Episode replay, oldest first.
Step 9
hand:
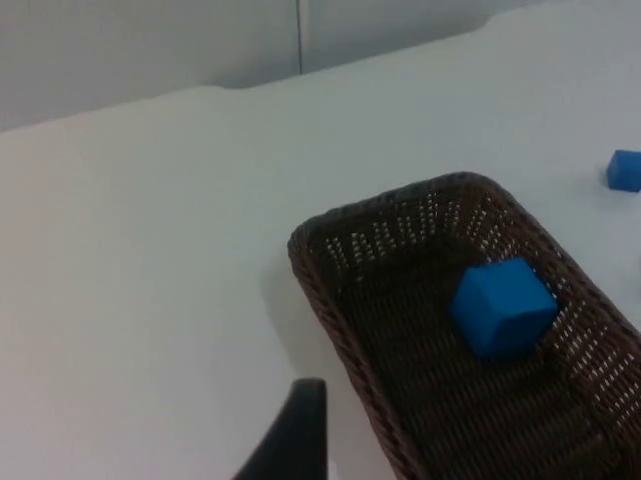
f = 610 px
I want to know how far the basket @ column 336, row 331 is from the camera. 16.9 inches.
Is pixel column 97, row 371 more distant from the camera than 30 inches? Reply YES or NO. NO.
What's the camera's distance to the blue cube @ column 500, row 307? 17.4 inches.
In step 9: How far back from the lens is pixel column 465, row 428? 17.3 inches.
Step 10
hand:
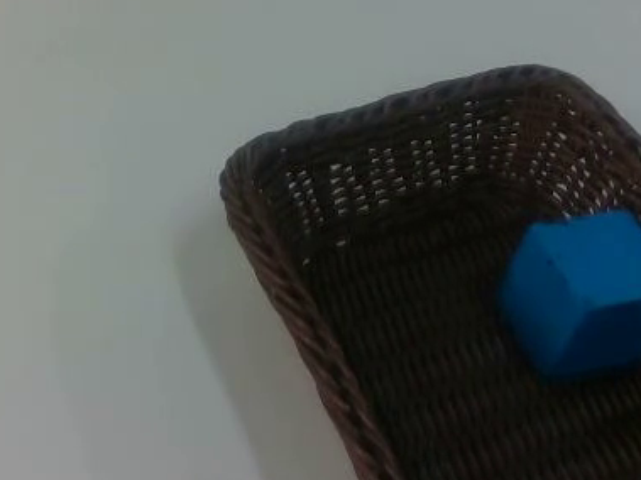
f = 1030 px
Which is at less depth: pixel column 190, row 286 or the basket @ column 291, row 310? The basket @ column 291, row 310.
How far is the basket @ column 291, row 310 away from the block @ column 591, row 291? 4.9 inches.
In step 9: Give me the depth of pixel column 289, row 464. 4.5 inches.
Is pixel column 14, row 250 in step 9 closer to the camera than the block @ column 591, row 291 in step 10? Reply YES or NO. NO.
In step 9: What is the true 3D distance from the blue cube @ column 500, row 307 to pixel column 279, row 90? 17.0 inches.
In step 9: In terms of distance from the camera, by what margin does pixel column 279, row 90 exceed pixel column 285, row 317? 9.4 inches.
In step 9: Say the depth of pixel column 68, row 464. 16.9 inches.
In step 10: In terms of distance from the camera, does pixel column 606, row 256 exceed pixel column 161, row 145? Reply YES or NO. NO.
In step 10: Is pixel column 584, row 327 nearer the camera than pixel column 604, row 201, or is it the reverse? Pixel column 584, row 327.
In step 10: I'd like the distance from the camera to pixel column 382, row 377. 18.6 inches.
